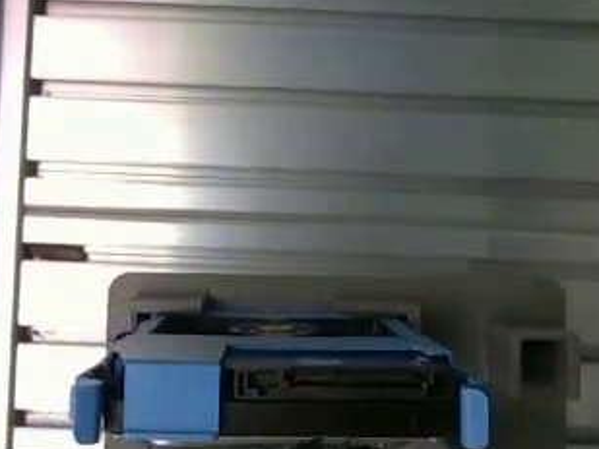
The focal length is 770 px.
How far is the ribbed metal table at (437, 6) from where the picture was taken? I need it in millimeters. 375 mm
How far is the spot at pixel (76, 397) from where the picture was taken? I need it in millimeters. 204 mm
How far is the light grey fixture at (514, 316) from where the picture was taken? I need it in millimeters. 372 mm
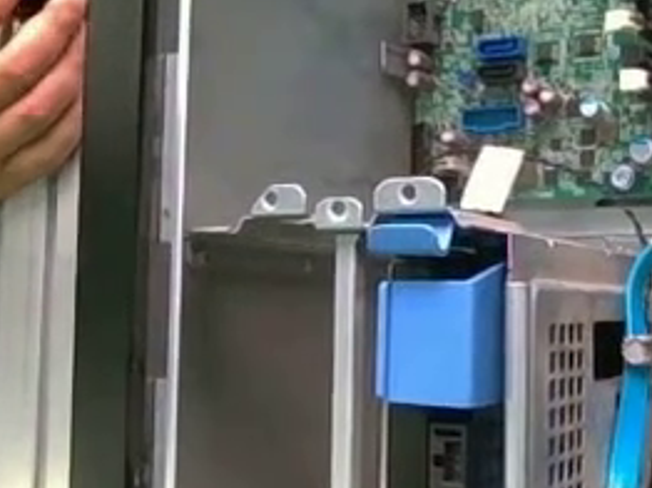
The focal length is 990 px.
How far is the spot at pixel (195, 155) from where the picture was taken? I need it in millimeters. 243 mm
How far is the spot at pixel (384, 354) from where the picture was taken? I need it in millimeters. 214 mm
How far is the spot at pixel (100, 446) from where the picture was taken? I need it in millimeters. 238 mm
